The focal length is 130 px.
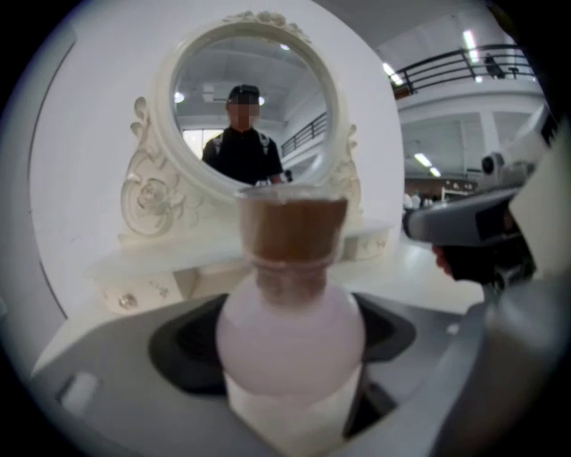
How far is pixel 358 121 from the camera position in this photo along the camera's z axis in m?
0.378

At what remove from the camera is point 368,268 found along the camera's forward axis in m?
0.292

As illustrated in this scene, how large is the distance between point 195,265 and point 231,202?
0.147 m

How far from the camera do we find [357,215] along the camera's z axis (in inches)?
17.22

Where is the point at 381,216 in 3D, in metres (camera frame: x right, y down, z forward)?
(0.435, -0.056, 0.540)

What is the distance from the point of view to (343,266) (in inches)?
12.18

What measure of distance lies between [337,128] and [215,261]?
17.79 inches

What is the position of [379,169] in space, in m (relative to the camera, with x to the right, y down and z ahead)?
(0.401, -0.256, 0.482)

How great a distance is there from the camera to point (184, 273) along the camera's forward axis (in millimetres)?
194

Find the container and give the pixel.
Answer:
[292, 326]

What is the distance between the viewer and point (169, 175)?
204 mm

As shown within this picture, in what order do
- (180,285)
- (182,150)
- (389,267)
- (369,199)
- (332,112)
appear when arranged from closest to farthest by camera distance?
(180,285) → (182,150) → (389,267) → (332,112) → (369,199)

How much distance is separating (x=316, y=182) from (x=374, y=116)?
492 mm

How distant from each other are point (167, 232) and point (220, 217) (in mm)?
119

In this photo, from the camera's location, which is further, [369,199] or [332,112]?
[369,199]

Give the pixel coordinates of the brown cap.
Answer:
[293, 228]

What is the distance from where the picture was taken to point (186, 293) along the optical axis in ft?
0.599

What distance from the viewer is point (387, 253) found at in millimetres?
352

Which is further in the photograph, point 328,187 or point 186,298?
point 328,187
